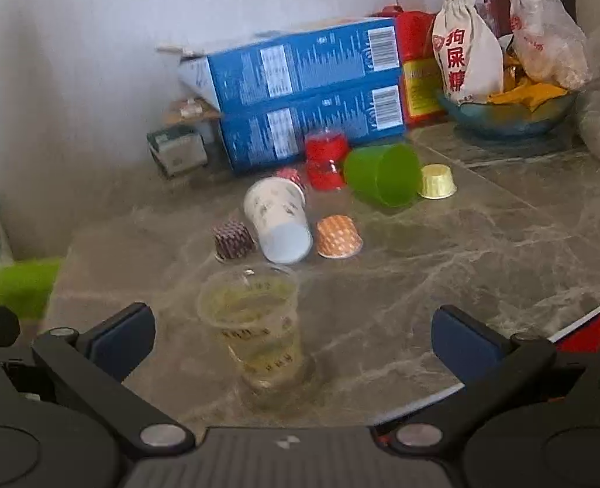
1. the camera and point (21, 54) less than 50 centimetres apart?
no
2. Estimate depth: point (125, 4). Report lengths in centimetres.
74.7 centimetres or so.
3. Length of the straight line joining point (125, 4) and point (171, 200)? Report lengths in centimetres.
44.6 centimetres or so.
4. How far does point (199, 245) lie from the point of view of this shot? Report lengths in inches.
Depth: 21.1 inches.
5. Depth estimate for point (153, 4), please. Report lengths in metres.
Its depth is about 0.762 metres.
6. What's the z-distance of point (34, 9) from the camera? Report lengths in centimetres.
The depth is 69.3 centimetres.
